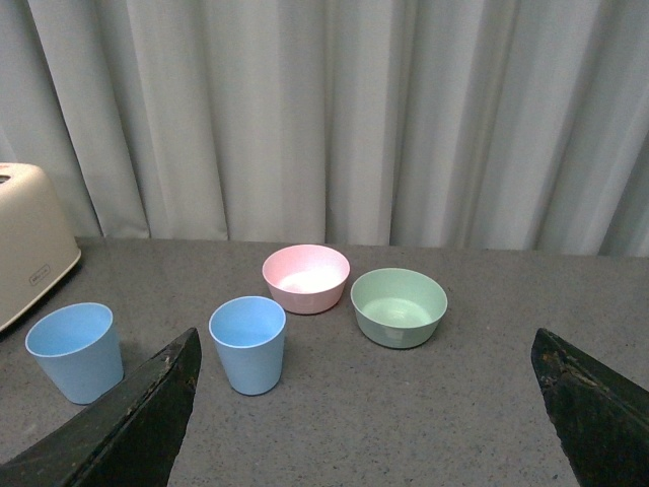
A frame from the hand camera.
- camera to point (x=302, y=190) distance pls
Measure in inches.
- Approx. 25.8 inches.
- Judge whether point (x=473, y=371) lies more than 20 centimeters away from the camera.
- Yes.
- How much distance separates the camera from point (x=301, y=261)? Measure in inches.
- Approx. 24.1 inches.
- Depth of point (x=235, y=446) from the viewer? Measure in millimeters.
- Approx. 377 millimeters.
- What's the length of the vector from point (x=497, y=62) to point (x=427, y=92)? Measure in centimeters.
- Approx. 10.7 centimeters.
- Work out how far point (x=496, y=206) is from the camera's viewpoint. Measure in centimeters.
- Approx. 69.8 centimeters.
